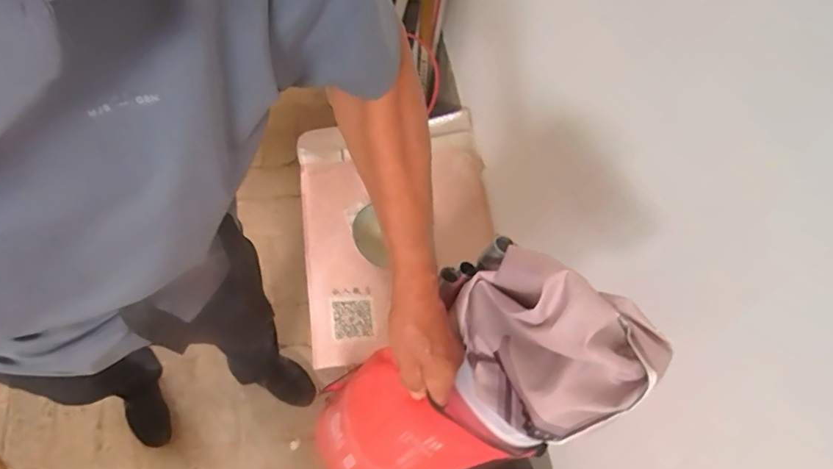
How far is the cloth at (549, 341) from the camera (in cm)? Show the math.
Opposite edges: (462, 285), (634, 406)
True span ≈ 19.9 cm
Span in pixels = √((634 - 462)² + (406 - 285)²) = 210 px
Focal length ≈ 480 px
Depth = focal length · true span / span in pixels = 480 · 19.9 / 210 = 45.5 cm
